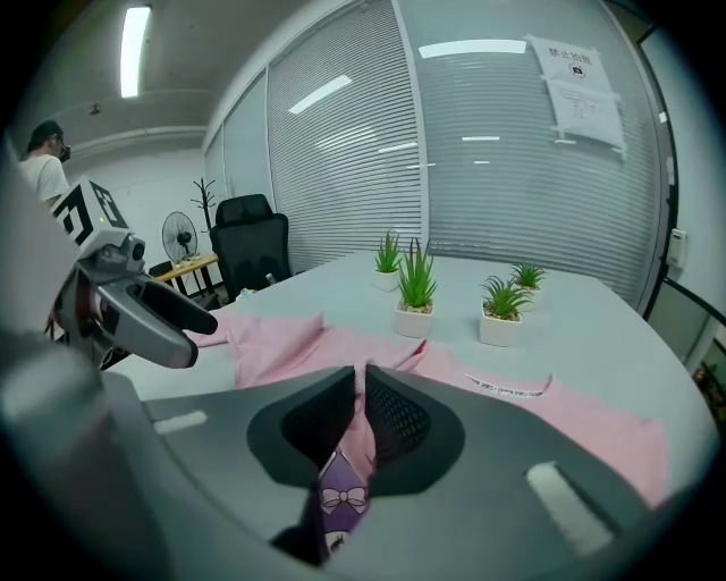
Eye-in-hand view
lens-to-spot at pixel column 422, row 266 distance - 218 mm
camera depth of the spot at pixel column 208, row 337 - 248 mm
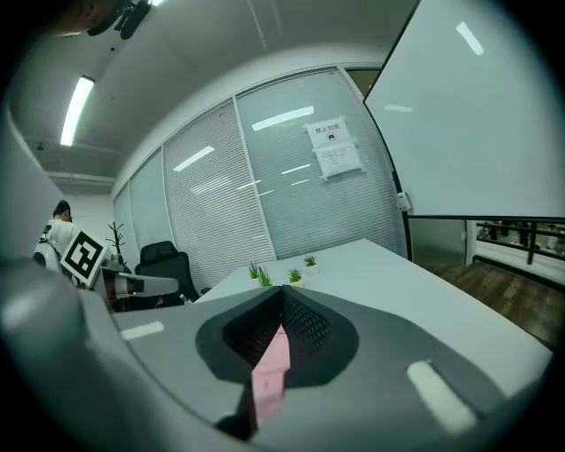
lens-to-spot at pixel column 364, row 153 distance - 869 mm
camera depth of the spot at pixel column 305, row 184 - 979 mm
